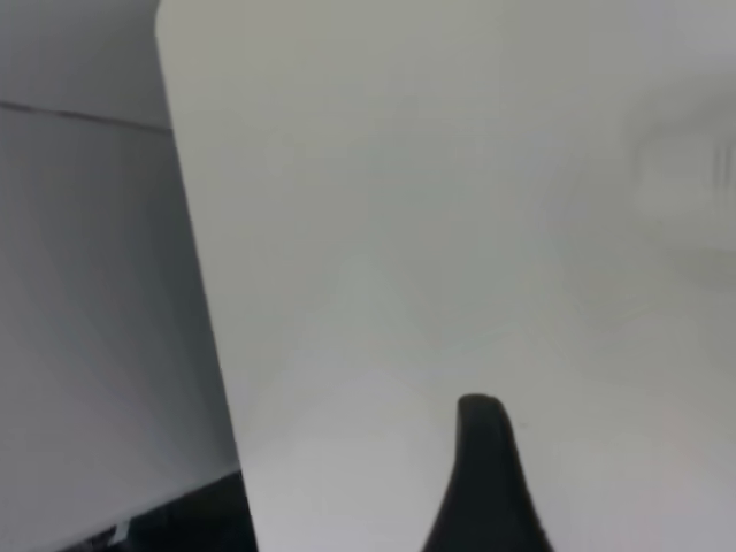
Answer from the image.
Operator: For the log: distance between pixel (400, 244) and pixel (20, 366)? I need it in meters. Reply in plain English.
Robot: Around 0.289 m.
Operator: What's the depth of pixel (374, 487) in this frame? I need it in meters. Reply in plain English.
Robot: Somewhere near 0.496 m.
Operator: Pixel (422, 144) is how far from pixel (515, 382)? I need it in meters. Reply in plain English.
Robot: I get 0.165 m.
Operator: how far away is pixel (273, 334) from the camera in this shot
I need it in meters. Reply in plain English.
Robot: The camera is 0.536 m from pixel (273, 334).
